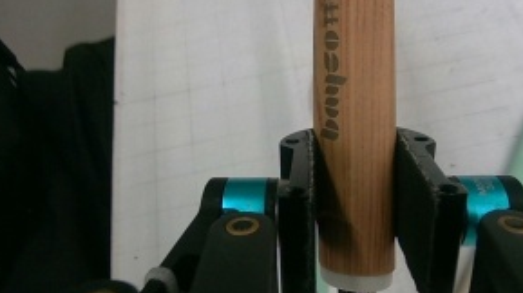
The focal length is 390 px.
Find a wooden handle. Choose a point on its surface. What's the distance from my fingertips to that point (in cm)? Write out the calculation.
Where the fingertips would meet: pixel (344, 170), depth ≈ 11.2 cm
Wooden handle: pixel (353, 49), depth ≈ 9.5 cm
Ahead = object depth − fingertip depth = 9.5 − 11.2 = -1.7 cm
Right of the fingertips ≈ 0.1 cm
Down from the fingertips ≈ -3.0 cm
Total distance = √(ahead² + right² + down²) = √((-1.7)² + 0.1² + (-3.0)²) = 3.4 cm
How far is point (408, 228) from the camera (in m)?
0.091
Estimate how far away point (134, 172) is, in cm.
23.9
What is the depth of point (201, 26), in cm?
28.1
